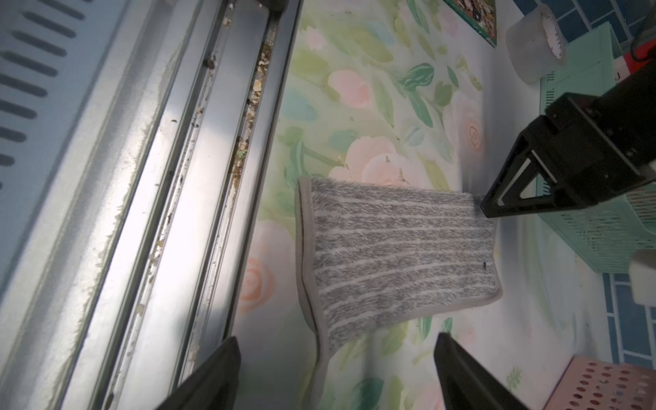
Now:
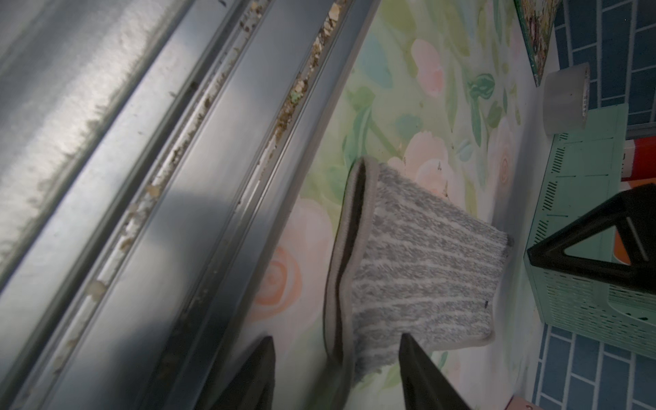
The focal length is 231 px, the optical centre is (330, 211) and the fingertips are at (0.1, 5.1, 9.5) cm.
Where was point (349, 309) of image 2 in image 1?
[314, 292]
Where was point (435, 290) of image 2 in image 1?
[401, 262]
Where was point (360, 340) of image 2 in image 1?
[333, 314]
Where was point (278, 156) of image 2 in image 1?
[236, 198]
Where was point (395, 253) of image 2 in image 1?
[349, 240]
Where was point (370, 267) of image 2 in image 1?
[327, 256]
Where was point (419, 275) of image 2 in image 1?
[381, 253]
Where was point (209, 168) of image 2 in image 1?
[190, 220]
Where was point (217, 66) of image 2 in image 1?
[183, 156]
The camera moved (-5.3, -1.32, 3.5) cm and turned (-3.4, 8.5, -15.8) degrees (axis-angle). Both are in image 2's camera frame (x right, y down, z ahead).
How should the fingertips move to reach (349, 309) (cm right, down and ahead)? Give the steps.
Match in image 1: (314, 292)
Lens distortion: small
Without the rotation = (314, 292) rotated by (3.4, -8.5, 15.8) degrees = (260, 267)
Parallax in x = 260 - 349 = -89 px
Pixels from centre = 260 - 330 = -70 px
Depth = (focal length * move right - pixels from centre * move ahead) / parallax = (231 * (-5.3) - (-70) * 3.5) / (-89) = (-1224.3 - (-245)) / (-89) = -979.3 / (-89) = 11.0 cm
Right of the camera ~ 0.9 cm
Down from the camera ~ 4.4 cm
From the fingertips = (right, down, depth) - fingertips = (0.9, 4.4, 11.0) - (0.1, 5.1, 9.5) = (0.8, -0.7, 1.5) cm
Between the fingers? no
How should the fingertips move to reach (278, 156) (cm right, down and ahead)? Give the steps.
Match in image 1: (236, 198)
Lens distortion: small
Without the rotation = (236, 198) rotated by (3.4, -8.5, 15.8) degrees = (202, 151)
Parallax in x = 202 - 278 = -76 px
Pixels from centre = 202 - 330 = -128 px
Depth = (focal length * move right - pixels from centre * move ahead) / parallax = (231 * (-5.3) - (-128) * 3.5) / (-76) = (-1224.3 - (-448)) / (-76) = -776.3 / (-76) = 10.2 cm
Right of the camera = (x - centre x) * depth / focal length = (278 - 330) * 10.2 / 231 = -2.3 cm
Down from the camera = (y - centre y) * depth / focal length = (156 - 211) * 10.2 / 231 = -2.4 cm
From the fingertips = (right, down, depth) - fingertips = (-2.3, -2.4, 10.2) - (0.1, 5.1, 9.5) = (-2.4, -7.5, 0.7) cm
Between the fingers? no
